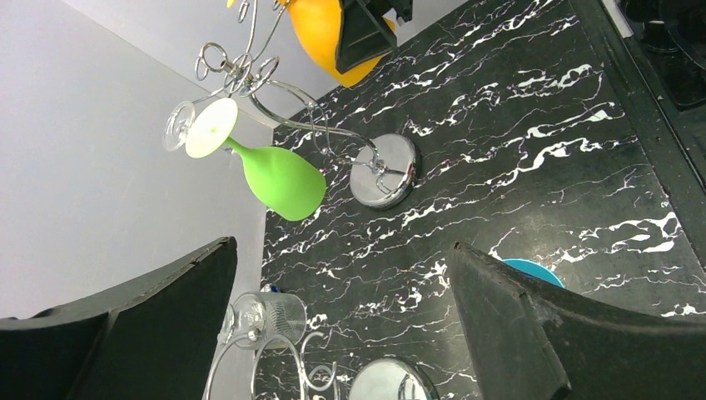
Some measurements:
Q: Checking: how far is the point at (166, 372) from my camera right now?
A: 9.3 centimeters
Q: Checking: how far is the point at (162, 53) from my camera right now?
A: 77.3 centimeters
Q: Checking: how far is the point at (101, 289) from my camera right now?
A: 57.5 centimeters
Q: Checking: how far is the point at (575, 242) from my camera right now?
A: 42.5 centimeters
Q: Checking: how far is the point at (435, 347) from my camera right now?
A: 49.1 centimeters
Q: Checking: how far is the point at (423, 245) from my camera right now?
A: 56.0 centimeters
